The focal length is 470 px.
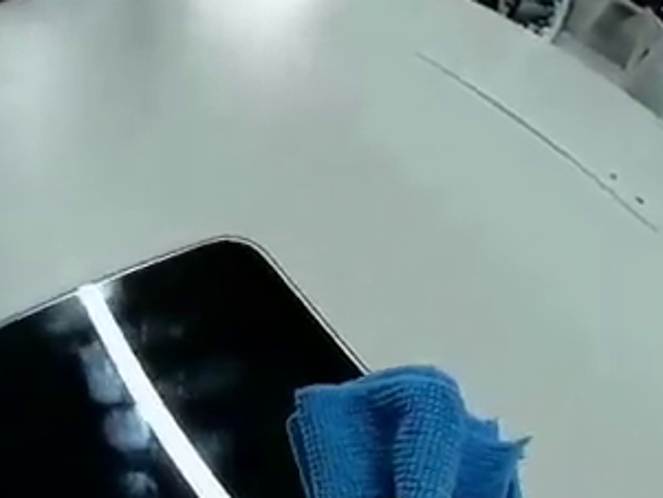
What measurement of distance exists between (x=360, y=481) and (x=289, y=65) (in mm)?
318

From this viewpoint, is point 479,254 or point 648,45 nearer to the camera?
point 479,254

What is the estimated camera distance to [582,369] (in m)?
0.183

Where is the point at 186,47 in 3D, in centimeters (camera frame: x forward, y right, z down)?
(33.7, -12.0, -16.3)

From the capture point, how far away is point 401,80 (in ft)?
1.268

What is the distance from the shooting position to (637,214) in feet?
1.098

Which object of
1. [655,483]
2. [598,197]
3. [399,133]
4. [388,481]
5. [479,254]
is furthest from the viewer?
[598,197]

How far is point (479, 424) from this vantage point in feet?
0.373

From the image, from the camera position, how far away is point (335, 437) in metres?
0.120

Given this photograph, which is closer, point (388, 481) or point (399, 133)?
point (388, 481)

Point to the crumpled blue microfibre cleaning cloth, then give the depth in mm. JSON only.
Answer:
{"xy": [404, 452], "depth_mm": 106}

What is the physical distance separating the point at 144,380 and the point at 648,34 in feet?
6.790

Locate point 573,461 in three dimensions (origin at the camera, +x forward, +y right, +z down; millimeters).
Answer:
(145, 91, 79)

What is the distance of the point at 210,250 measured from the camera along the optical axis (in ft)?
0.587

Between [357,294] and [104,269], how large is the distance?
0.100m

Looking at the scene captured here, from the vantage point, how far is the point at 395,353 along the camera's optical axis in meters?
0.166

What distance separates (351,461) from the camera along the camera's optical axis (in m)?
0.114

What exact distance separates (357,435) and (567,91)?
0.619 m
